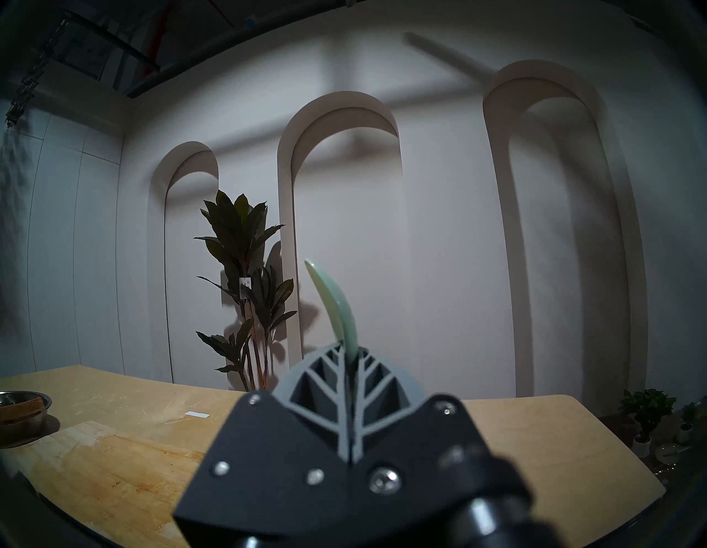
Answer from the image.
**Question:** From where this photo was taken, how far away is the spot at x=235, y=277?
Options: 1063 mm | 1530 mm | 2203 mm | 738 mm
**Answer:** 1530 mm

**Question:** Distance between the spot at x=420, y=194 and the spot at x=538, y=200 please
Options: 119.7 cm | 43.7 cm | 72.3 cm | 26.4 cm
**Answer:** 72.3 cm

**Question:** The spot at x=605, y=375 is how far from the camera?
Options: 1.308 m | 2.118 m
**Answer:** 1.308 m

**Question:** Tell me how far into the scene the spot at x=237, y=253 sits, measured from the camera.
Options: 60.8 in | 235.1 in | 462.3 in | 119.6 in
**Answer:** 60.8 in

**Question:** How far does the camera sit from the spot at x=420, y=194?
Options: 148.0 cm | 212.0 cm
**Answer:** 148.0 cm

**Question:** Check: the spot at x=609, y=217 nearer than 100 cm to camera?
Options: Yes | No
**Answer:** No

